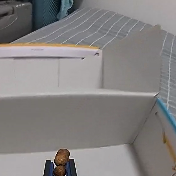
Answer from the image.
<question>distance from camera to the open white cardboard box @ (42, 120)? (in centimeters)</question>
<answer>24.5</answer>
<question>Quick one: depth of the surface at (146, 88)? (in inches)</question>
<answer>12.2</answer>
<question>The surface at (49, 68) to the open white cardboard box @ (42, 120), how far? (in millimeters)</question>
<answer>222</answer>
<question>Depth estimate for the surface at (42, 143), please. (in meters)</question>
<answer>0.273</answer>
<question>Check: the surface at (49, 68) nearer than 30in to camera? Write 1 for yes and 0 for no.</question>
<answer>1</answer>
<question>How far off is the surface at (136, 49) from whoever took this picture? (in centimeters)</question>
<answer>34.8</answer>
